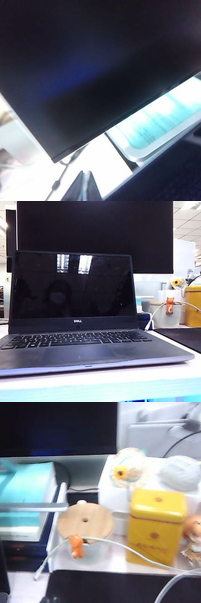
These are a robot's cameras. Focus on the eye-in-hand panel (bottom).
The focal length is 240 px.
- distance from camera to the small figurine @ x=199, y=533?
- 41.7 cm
- Depth reading at the teal box @ x=21, y=493?
- 46.8 cm
- Would the point at x=91, y=484 be farther from the viewpoint than the point at x=2, y=452?
- yes
- Where along the depth axis is the point at x=157, y=574, counting from the camera?
- 44.5 cm
